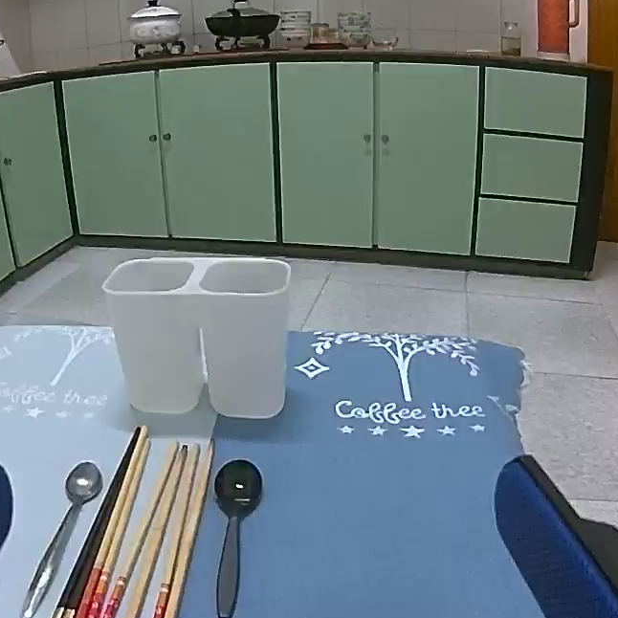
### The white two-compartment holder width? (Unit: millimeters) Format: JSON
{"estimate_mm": 142}

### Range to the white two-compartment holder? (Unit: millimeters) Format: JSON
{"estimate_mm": 473}

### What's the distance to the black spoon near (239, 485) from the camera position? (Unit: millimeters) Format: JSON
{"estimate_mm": 411}

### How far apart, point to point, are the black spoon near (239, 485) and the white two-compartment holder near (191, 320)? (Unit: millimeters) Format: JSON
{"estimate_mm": 139}

